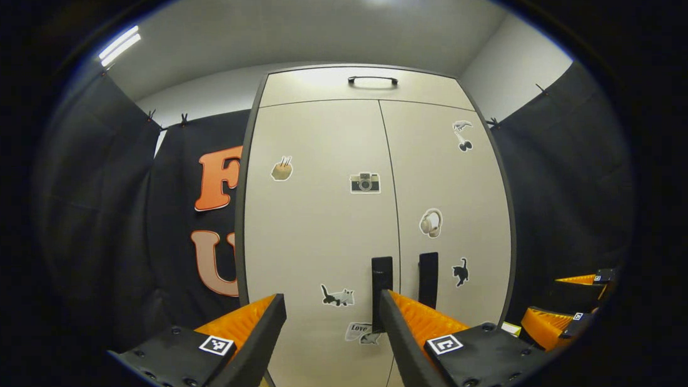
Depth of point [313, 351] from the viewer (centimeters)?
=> It's about 24.2 cm away.
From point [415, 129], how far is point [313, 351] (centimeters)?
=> About 49.1 cm, straight-line.
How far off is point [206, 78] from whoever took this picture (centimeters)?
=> Approximately 133.7 cm.
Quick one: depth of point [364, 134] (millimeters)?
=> That's 339 mm.
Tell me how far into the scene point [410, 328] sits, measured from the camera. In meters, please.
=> I'd estimate 0.083 m.
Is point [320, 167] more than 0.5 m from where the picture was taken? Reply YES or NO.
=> NO
